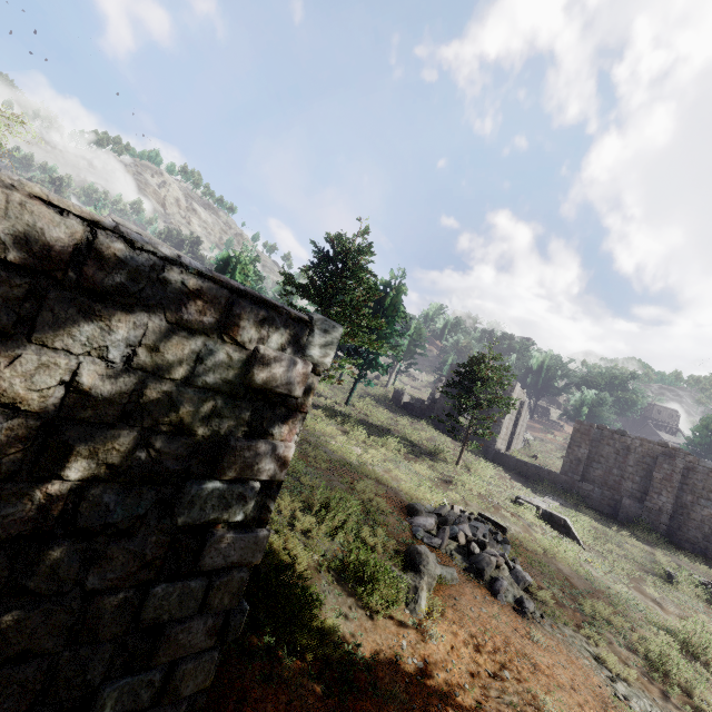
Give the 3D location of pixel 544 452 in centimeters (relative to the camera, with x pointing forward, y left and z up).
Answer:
(3934, -2084, -1064)

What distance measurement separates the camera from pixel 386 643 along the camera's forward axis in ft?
21.3

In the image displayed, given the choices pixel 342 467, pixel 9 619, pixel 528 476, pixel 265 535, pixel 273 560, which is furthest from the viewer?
pixel 528 476

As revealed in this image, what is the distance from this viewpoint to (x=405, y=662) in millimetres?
6199

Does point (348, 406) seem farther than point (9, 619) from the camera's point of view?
Yes

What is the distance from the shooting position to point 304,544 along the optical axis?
26.2ft

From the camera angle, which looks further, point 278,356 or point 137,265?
point 278,356

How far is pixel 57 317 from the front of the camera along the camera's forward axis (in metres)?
2.22

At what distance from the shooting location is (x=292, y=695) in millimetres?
4785

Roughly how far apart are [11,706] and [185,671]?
123 cm

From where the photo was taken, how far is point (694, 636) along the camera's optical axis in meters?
11.8

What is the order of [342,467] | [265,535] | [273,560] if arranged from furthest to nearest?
[342,467] → [273,560] → [265,535]

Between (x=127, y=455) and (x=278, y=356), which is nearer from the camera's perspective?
(x=127, y=455)

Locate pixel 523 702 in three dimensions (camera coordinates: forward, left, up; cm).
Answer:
(627, -295, -610)

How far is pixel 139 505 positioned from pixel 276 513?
6.73m

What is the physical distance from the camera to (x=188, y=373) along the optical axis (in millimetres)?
2832

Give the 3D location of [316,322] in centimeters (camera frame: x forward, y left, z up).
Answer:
(357, 40, 34)

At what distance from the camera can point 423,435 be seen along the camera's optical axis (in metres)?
26.1

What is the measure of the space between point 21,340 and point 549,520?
21.7 meters

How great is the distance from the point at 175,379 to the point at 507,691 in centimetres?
808

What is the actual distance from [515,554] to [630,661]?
150 inches

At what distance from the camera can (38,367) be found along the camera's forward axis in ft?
7.22

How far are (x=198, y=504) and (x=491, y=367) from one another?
20.2 metres
